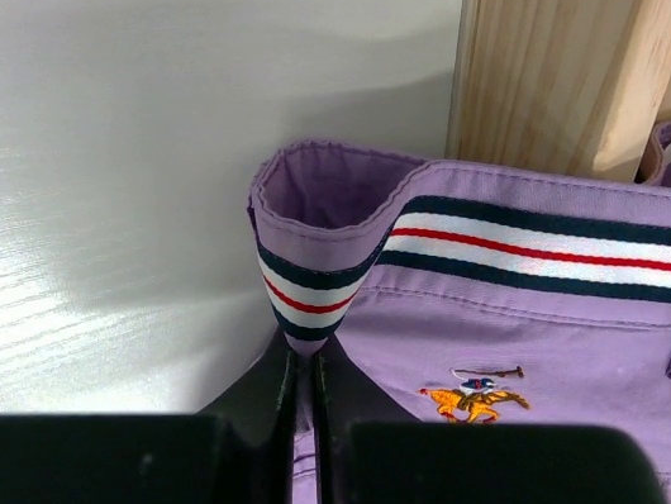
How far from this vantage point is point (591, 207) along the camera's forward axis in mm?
124

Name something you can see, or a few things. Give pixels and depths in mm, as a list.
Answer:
- wooden post (567,65): 119 mm
- striped waistband (517,245): 132 mm

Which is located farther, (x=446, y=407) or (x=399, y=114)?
(x=446, y=407)

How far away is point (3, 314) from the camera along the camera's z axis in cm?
11.9

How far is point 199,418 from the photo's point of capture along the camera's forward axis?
34 millimetres

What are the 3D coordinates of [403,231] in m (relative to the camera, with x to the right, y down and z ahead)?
(0.018, -0.005, 0.132)

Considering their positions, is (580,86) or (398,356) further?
(398,356)

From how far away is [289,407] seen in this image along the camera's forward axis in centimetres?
8.2

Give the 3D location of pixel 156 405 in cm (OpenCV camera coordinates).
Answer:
(-5.7, 4.9, 15.5)

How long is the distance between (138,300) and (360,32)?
93 mm

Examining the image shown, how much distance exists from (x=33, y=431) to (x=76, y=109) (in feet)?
0.304

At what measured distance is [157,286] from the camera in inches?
5.35

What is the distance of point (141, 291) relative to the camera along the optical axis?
134mm

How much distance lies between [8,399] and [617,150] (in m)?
0.169

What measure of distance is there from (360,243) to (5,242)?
8.3 cm

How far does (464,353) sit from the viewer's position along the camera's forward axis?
0.529ft

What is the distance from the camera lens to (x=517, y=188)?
0.122 metres

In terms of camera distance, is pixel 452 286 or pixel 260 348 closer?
pixel 452 286
